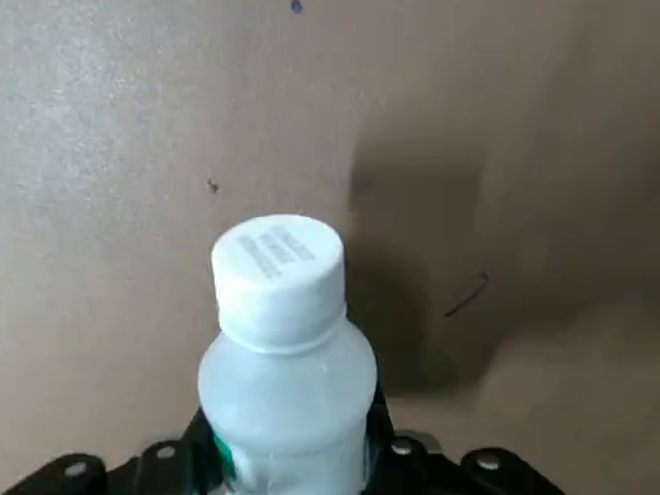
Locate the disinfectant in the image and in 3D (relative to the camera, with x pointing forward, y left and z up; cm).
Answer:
[279, 308], at (9.6, 1.0, -1.2)

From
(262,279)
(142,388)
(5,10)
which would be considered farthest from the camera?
(142,388)

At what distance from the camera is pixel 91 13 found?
0.389 feet

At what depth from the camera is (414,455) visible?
10.6 centimetres

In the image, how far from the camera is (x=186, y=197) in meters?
0.145

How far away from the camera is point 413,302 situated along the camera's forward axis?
156 mm

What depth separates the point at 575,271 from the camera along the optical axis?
5.57 inches

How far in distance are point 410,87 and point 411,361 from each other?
0.096 meters

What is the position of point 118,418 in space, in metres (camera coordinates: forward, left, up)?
(0.215, 0.095, -0.077)

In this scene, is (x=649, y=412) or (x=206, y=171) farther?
(x=649, y=412)

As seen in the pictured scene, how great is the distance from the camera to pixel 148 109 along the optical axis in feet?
0.430

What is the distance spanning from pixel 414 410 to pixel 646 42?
0.455 feet

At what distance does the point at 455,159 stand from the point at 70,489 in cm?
11.5

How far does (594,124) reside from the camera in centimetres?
11.8

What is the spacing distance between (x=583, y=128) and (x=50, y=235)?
16.6 cm

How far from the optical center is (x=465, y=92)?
0.386 feet

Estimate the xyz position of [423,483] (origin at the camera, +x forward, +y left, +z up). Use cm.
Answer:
(9.7, -1.9, -4.7)

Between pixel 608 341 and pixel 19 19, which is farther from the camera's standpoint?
pixel 608 341
